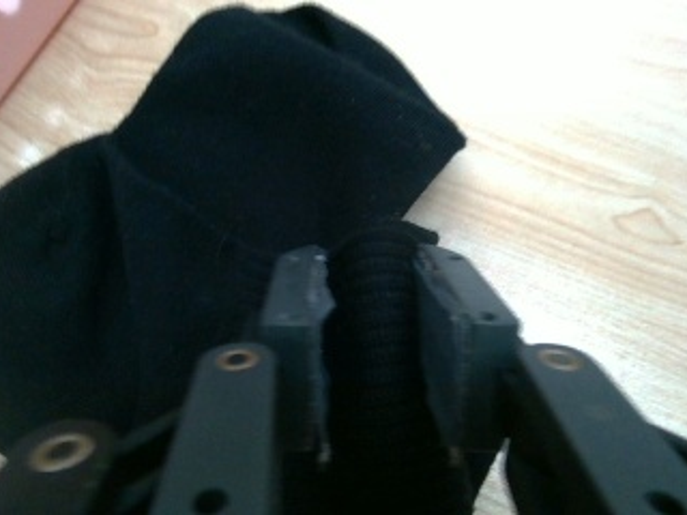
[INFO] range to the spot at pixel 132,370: 0.104 meters
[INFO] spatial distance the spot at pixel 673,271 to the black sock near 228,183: 0.137 meters
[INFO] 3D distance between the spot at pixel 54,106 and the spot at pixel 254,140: 0.069 meters
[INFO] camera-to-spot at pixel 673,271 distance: 0.148 meters
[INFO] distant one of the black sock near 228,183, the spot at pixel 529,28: The spot at pixel 529,28
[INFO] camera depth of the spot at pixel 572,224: 0.148 meters
